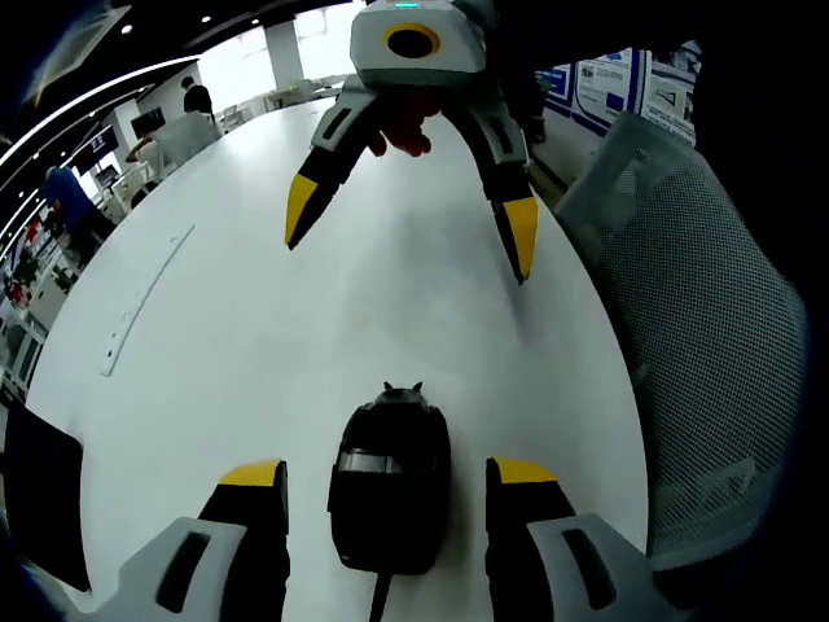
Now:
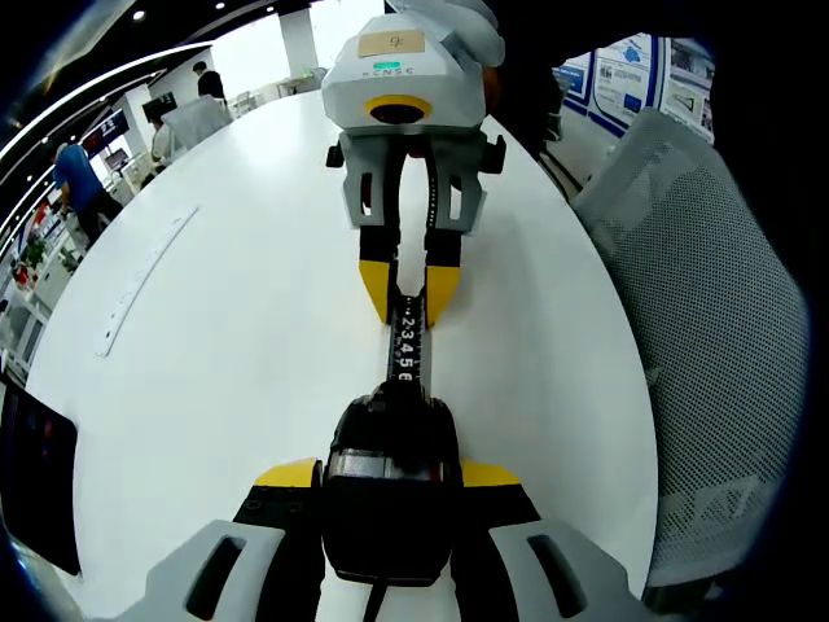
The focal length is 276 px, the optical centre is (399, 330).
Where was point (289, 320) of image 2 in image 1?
[290, 333]
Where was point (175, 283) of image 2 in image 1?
[176, 300]
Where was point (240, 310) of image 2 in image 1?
[242, 325]
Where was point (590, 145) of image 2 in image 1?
[573, 146]
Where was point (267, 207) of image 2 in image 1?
[262, 224]
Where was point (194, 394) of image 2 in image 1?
[202, 407]
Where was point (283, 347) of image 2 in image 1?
[285, 359]
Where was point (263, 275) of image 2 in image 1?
[263, 291]
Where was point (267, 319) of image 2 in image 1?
[269, 333]
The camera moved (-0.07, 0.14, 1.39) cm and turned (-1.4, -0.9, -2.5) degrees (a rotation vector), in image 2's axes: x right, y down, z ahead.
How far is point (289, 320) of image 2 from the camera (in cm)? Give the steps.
Same point in image 1: (290, 333)
Lens distortion: small
With the camera's turn undone = (290, 333) rotated by (1.4, 0.9, 2.5) degrees = (295, 322)
Disparity in x = 295 − 289 = 6 px, too small to triangulate
Depth ≈ 20.9 cm
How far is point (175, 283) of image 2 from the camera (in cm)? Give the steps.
Same point in image 1: (176, 300)
Lens distortion: too large to triangulate
Depth ≈ 24.9 cm
